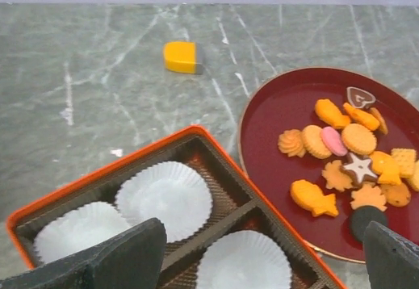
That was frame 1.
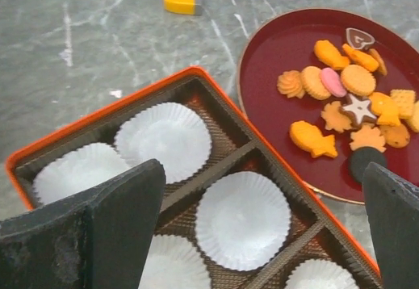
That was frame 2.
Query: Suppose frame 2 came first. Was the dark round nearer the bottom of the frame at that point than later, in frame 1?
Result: no
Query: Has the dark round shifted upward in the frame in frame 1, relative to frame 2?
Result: no
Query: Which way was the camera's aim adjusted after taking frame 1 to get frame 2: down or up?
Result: down
